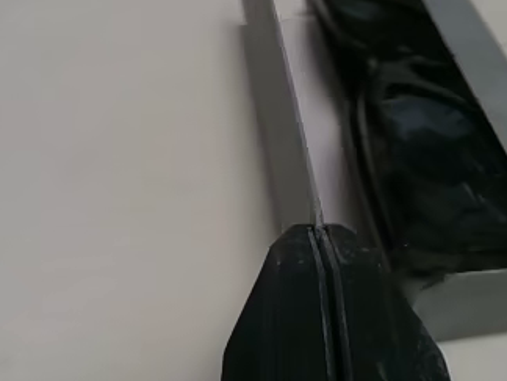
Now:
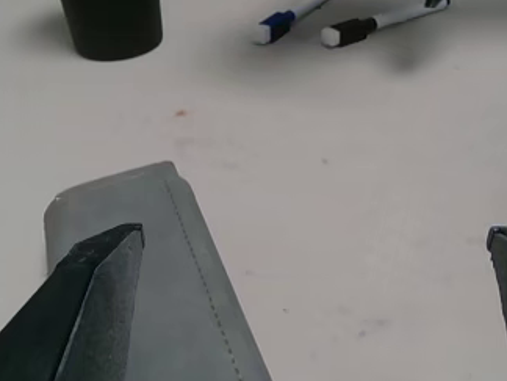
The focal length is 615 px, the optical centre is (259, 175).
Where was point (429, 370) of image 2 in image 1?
out of view
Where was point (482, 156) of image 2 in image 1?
out of view
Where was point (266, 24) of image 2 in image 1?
out of view
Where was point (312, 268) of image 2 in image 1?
out of view
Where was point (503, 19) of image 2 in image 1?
out of view
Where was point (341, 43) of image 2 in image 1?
out of view
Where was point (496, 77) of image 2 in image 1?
out of view
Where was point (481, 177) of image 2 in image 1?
out of view
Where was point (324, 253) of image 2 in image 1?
out of view
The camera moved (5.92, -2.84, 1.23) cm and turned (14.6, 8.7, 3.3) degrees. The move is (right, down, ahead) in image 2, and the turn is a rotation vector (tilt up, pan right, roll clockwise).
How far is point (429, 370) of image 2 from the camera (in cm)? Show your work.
Match in image 1: out of view, so can't triangulate
Depth by eye ≈ 19.5 cm
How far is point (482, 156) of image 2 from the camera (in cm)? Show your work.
Match in image 1: out of view, so can't triangulate
Depth by eye ≈ 28.8 cm
